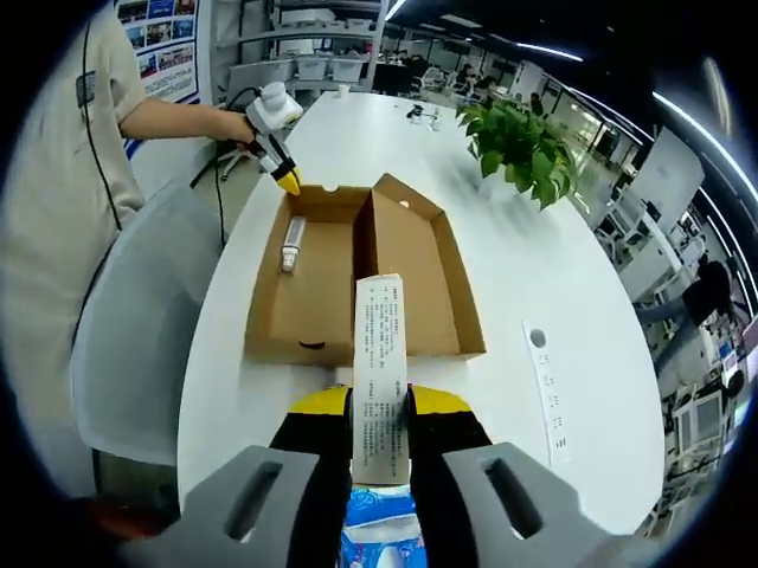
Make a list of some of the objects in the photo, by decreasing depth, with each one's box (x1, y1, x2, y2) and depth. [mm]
metal shelf: [285, 79, 368, 92], 1675 mm
white storage bin: [332, 58, 365, 83], 1647 mm
green potted plant: [456, 102, 578, 209], 474 mm
open cardboard box: [245, 174, 486, 366], 474 mm
white power strip: [522, 322, 570, 467], 394 mm

